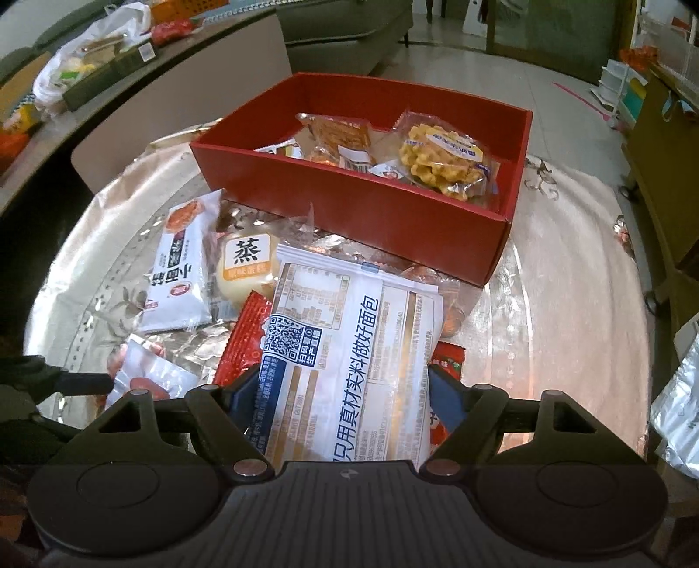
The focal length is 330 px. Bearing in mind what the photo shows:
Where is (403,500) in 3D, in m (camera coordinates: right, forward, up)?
(0.009, 0.047, -0.035)

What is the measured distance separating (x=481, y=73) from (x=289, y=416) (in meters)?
1.485

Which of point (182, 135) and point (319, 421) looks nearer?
point (319, 421)

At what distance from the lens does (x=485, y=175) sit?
0.239 meters

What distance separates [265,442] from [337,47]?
0.905 meters

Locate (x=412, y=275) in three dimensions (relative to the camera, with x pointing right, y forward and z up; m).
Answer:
(0.047, 0.234, 0.015)

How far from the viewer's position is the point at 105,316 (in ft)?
0.823

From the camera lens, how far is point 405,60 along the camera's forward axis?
3.828 feet

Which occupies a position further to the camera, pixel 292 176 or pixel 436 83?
pixel 436 83

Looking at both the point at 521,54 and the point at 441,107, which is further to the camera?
the point at 521,54

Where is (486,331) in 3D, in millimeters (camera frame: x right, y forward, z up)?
(94, 207, -24)

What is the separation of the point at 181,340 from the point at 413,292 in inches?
7.19

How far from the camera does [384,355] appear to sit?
0.130 metres

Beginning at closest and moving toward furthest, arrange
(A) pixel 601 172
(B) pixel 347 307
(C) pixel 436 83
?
1. (B) pixel 347 307
2. (A) pixel 601 172
3. (C) pixel 436 83

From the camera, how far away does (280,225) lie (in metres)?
0.277

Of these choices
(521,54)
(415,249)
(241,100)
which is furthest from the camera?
(521,54)

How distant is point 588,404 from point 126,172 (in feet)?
1.774

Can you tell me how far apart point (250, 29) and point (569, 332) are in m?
0.741

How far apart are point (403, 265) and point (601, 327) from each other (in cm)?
16.7

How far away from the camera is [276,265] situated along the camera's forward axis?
203 millimetres

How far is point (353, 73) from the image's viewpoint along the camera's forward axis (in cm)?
75.5

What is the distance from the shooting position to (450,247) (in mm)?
206

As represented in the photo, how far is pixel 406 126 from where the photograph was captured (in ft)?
0.898
